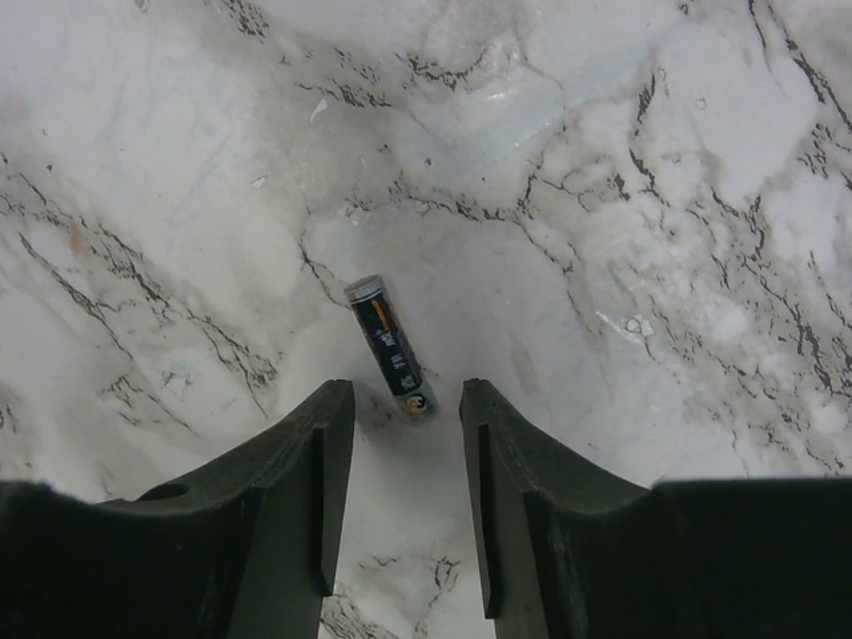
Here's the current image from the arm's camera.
[request] Length of the battery (longest side)?
A: 4.4 centimetres
B: 1.8 centimetres
C: 2.8 centimetres
[reply] A: 4.4 centimetres
[request] Find the distance between the battery and the camera.
A: 8.0 centimetres
B: 14.4 centimetres
C: 4.5 centimetres
[reply] B: 14.4 centimetres
[request] How wide is the battery, so I know how far to open the claw, in cm?
[reply] 1.0 centimetres.
